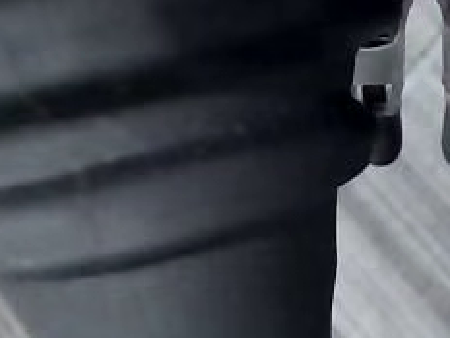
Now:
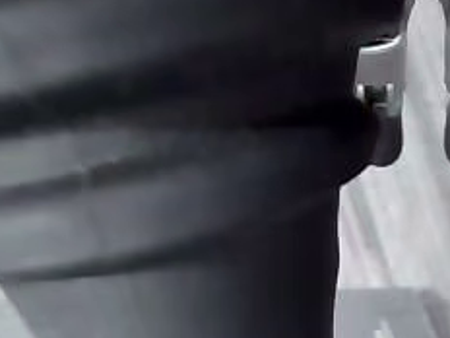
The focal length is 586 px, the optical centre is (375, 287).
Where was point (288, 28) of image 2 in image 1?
on the gripper
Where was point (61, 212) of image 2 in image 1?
on the gripper
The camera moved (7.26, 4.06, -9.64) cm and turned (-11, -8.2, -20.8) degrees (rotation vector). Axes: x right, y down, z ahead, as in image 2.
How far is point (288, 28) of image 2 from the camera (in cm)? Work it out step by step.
In image 1: it moves with the camera, so can't triangulate
Depth by eye ≈ 5.2 cm
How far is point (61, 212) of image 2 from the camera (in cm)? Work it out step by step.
In image 1: it moves with the camera, so can't triangulate
Depth by eye ≈ 5.2 cm
